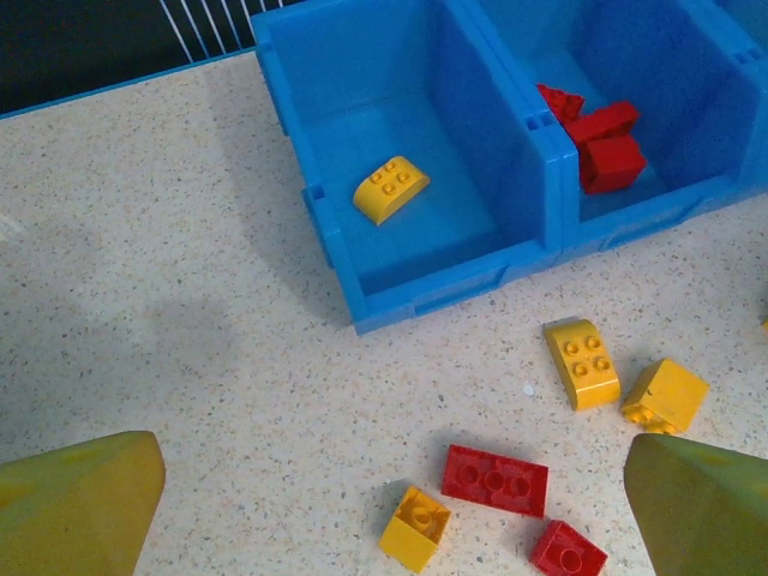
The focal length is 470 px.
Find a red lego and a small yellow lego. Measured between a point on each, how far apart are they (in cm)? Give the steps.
Red lego: pixel (478, 477), depth ~ 29.9 cm
Small yellow lego: pixel (399, 180), depth ~ 39.0 cm
Offset in the image plane ~ 21.6 cm
Depth offset = 39.0 - 29.9 = 9.1 cm
Straight-line distance = sqrt(offset in the image plane**2 + depth offset**2) = sqrt(21.6**2 + 9.1**2) = 23.4 cm
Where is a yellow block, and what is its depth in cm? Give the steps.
Position in the image: (580, 353)
Edge pixels: (568, 324), (600, 405)
Span in the image = sqrt((600 - 568)**2 + (405 - 324)**2) = 87 px
Actual span ~ 5.9 cm
Distance = focal length * actual span / span in the image = 470 * 5.9 / 87 = 31.9 cm
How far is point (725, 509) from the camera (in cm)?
6.6
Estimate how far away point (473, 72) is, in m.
0.339
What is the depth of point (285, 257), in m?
0.392
